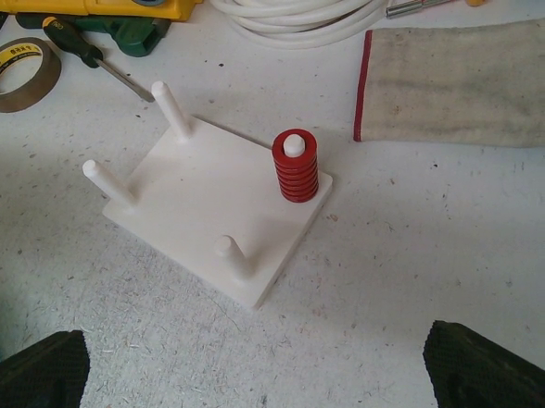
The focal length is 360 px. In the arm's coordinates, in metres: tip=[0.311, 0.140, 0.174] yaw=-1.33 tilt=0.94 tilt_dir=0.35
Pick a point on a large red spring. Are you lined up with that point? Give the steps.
Large red spring: pixel (295, 145)
Spot straight below the gripper: (289, 377)
Offset right in the picture: about 0.015 m
Offset up in the picture: about 0.132 m
Picture right, in the arm's axes = (cos(yaw), sin(yaw)) = (cos(-1.33), sin(-1.33)) = (0.238, -0.971)
Picture up, in the arm's axes = (-sin(yaw), cos(yaw)) = (0.971, 0.238)
Move = offset right * picture right + offset up * picture up = 0.015 * (0.238, -0.971) + 0.132 * (0.971, 0.238) = (0.132, 0.017) m
Goal = tip + move = (0.311, 0.140) + (0.132, 0.017) = (0.443, 0.157) m
Distance to move = sqrt(0.132^2 + 0.017^2) = 0.133 m
Lined up (within 0.02 m)? 0.133 >= 0.02, so no
